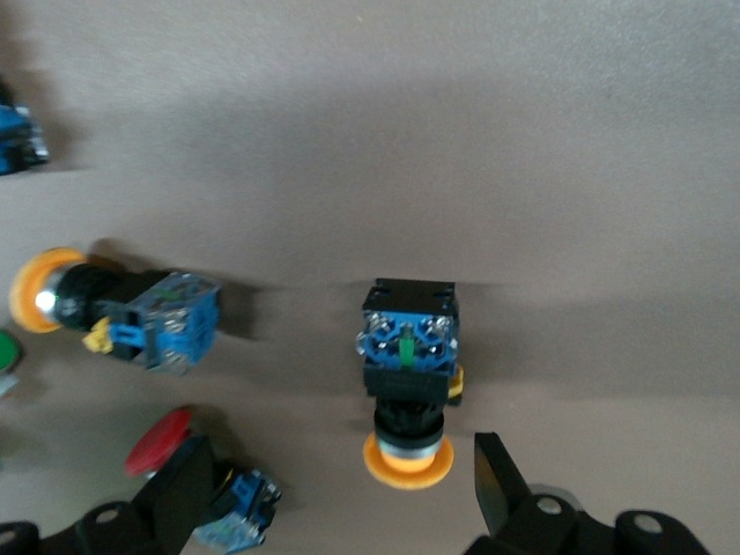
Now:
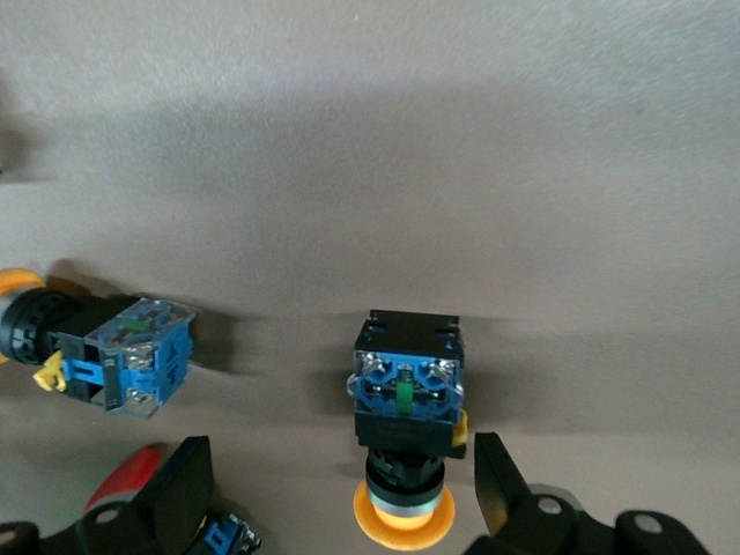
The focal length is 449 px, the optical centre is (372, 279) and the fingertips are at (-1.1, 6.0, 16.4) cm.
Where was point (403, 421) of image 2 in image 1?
[406, 373]
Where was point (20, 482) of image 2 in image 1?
[65, 441]
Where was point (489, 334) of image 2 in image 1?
[482, 298]
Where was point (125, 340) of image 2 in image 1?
[161, 307]
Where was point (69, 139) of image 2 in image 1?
[108, 131]
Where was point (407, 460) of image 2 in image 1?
[410, 408]
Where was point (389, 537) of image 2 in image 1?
[395, 478]
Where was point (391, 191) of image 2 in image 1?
[392, 171]
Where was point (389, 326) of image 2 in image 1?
[392, 291]
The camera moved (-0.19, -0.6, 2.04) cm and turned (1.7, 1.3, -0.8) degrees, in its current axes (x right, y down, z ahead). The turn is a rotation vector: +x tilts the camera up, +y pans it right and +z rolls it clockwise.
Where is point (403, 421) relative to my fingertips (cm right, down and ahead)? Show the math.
Same point in image 1: (406, 373)
Lens distortion: small
Corrected for the turn = (406, 373) rotated by (-1.7, -1.3, 0.8) degrees = (395, 387)
Parallax in y = 387 - 421 = -34 px
Pixels from centre = 387 - 279 = 108 px
Depth = (focal length * move down - pixels from centre * move ahead) / parallax = (449 * (-0.6) - 108 * 2.04) / (-34) = (-269.4 - 220.32) / (-34) = -489.72 / (-34) = 14.4 cm
Right of the camera = (x - centre x) * depth / focal length = (403 - 372) * 14.4 / 449 = 1.0 cm
Down from the camera = (y - centre y) * depth / focal length = (421 - 279) * 14.4 / 449 = 4.6 cm
Offset = (right, down, depth) - fingertips = (1.0, 4.6, 14.4) - (-1.1, 6.0, 16.4) = (2.1, -1.4, -2.0) cm
Between the fingers? maybe
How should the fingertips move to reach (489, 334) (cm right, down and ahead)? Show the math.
Same point in image 1: (482, 298)
Lens distortion: small
Corrected for the turn = (482, 298) rotated by (-1.7, -1.3, 0.8) degrees = (471, 313)
Parallax in y = 313 - 334 = -21 px
Pixels from centre = 313 - 279 = 34 px
Depth = (focal length * move down - pixels from centre * move ahead) / parallax = (449 * (-0.6) - 34 * 2.04) / (-21) = (-269.4 - 69.36) / (-21) = -338.76 / (-21) = 16.1 cm
Right of the camera = (x - centre x) * depth / focal length = (489 - 372) * 16.1 / 449 = 4.2 cm
Down from the camera = (y - centre y) * depth / focal length = (334 - 279) * 16.1 / 449 = 2.0 cm
Offset = (right, down, depth) - fingertips = (4.2, 2.0, 16.1) - (-1.1, 6.0, 16.4) = (5.3, -4.0, -0.3) cm
Between the fingers? no
